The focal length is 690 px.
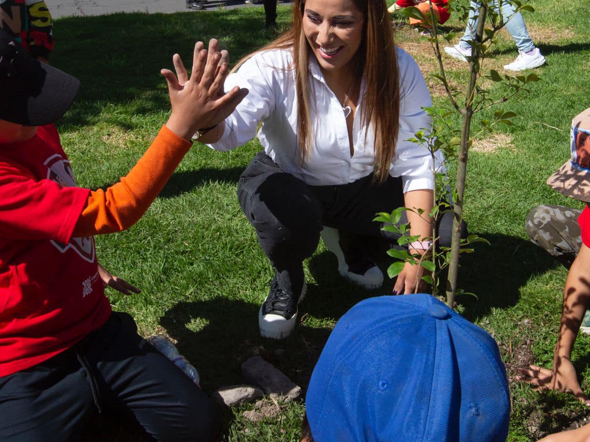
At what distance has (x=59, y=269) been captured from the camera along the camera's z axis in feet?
7.45

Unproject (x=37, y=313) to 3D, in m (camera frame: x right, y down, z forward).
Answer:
(-0.83, 0.30, 2.22)

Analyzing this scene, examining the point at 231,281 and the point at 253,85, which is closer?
the point at 253,85

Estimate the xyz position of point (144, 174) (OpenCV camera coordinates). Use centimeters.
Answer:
(-44, -14, 200)

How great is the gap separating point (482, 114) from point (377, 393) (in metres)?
4.51

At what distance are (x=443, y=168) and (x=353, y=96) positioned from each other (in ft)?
1.65

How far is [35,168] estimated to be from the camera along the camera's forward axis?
87.6 inches

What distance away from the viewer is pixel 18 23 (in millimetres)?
3859

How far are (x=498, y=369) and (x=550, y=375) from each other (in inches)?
65.4

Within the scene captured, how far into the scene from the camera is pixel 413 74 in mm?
3001

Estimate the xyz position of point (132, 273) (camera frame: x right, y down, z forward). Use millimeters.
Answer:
(-803, 261, 3393)

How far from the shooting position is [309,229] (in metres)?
2.84

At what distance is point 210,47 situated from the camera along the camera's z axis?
6.83 feet

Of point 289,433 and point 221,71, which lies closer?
point 221,71

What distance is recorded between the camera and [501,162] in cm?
459

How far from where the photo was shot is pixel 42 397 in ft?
7.23

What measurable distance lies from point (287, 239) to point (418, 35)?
17.1 feet

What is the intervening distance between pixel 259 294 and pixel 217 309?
226 mm

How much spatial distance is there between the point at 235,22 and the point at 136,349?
19.9ft

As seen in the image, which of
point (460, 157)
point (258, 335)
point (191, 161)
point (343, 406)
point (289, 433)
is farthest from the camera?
point (191, 161)

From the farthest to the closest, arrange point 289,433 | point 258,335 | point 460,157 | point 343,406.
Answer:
point 258,335
point 289,433
point 460,157
point 343,406

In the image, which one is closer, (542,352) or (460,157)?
(460,157)

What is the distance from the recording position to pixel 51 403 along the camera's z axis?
2.21 meters
